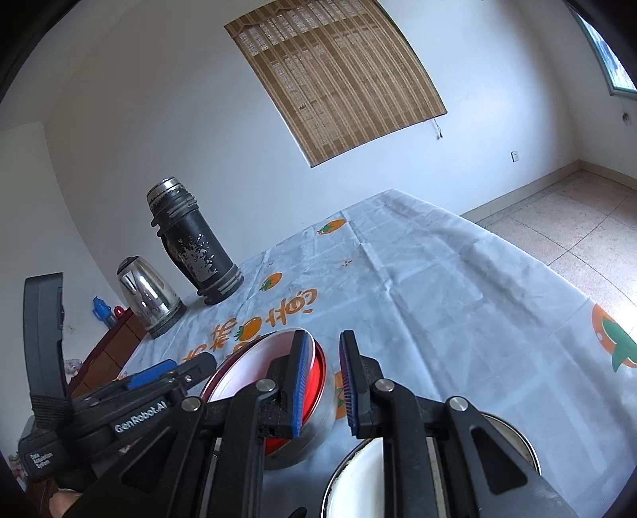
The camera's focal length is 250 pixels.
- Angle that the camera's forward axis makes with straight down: 69 deg
